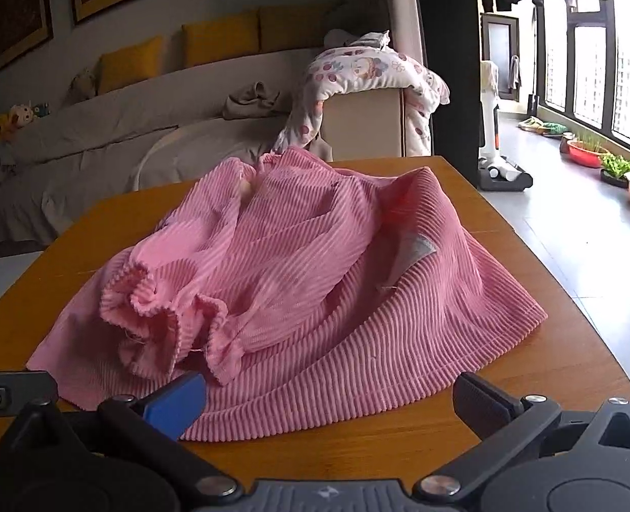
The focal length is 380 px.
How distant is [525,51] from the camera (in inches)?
126.02

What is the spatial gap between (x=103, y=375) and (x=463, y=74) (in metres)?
1.575

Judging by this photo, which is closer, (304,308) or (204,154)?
(304,308)

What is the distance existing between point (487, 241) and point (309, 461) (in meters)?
0.264

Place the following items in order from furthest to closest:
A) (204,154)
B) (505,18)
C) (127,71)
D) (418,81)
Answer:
(505,18) > (127,71) > (204,154) > (418,81)

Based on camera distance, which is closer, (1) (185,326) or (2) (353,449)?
(2) (353,449)

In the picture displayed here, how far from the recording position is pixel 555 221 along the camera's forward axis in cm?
150.8

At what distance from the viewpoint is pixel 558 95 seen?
2.956m

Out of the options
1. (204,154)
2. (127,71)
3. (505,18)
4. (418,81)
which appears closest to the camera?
(418,81)

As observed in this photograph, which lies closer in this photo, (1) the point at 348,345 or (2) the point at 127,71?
(1) the point at 348,345

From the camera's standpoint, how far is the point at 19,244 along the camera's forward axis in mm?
1323

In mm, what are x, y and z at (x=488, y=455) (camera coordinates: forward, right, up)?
(60, 34, -38)

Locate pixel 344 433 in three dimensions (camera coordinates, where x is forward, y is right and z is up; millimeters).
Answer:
(178, 14, -90)

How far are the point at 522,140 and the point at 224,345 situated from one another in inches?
128.92

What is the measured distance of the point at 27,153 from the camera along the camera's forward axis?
5.820ft

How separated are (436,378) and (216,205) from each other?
0.902ft

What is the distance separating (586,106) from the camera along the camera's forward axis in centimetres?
250.5

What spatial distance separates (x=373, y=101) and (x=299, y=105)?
204 mm

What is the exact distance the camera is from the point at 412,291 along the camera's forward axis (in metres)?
0.214

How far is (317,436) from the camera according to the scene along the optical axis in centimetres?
17.7

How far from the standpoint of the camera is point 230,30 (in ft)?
5.179

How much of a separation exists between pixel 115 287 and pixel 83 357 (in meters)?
0.104

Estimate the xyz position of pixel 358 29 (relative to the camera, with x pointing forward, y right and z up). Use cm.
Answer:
(136.5, 16.9, 94.5)
